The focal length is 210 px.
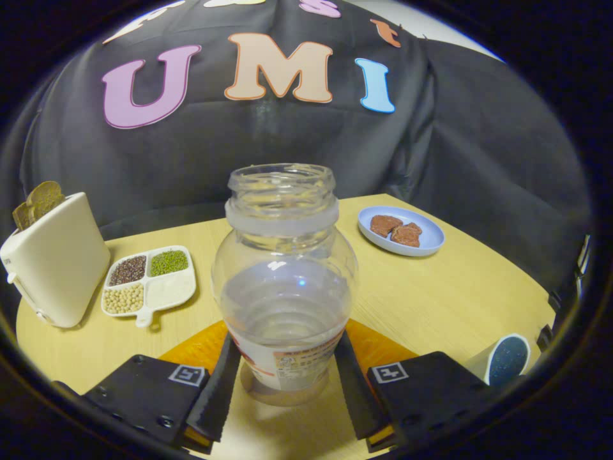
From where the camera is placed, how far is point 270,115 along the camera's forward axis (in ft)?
1.629

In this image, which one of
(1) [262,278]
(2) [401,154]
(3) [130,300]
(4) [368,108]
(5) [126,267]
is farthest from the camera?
(2) [401,154]

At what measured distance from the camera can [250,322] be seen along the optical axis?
7.4 cm

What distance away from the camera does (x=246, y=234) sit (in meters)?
0.072

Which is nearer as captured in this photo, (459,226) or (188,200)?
(188,200)

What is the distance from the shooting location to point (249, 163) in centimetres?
54.6

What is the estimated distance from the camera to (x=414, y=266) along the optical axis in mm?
324

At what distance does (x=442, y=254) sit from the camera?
0.360 metres

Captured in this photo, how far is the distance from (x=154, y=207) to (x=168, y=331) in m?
0.453

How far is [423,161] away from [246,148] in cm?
75.5

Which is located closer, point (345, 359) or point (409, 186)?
point (345, 359)

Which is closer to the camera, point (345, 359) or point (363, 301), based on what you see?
point (345, 359)

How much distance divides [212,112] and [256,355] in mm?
587

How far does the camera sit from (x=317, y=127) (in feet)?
1.875

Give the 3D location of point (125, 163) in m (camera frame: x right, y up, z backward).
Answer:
(-0.475, 0.213, -0.370)

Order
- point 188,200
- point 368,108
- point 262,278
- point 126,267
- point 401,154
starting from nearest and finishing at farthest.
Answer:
1. point 262,278
2. point 126,267
3. point 188,200
4. point 368,108
5. point 401,154

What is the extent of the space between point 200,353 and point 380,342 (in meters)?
0.098

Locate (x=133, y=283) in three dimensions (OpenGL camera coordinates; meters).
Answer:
(-0.245, -0.086, -0.213)

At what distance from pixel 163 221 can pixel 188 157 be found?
0.224 metres

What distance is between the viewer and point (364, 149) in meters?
0.670

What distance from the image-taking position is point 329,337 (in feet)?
0.263

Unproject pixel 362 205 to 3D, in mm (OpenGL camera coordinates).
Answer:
(162, 82, -587)

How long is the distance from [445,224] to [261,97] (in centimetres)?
64.8
